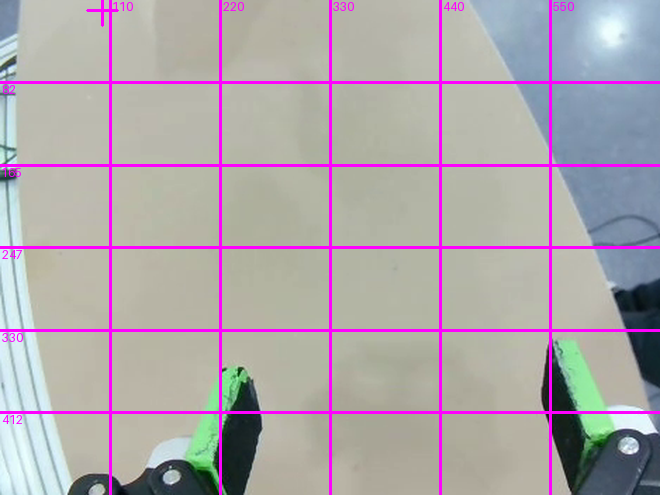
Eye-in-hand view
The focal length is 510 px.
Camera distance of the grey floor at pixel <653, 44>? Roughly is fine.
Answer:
157 cm
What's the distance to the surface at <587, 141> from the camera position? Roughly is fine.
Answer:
148 cm
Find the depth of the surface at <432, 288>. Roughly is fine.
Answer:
48 cm
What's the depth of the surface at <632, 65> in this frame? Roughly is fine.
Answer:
155 cm
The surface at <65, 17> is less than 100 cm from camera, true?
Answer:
yes
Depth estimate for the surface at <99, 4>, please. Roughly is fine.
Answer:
60 cm
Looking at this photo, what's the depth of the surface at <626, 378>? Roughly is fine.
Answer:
45 cm
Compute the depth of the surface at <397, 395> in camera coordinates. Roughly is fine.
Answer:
46 cm
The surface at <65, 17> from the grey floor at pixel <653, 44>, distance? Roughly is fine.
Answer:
194 cm
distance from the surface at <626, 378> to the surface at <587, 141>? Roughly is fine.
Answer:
126 cm
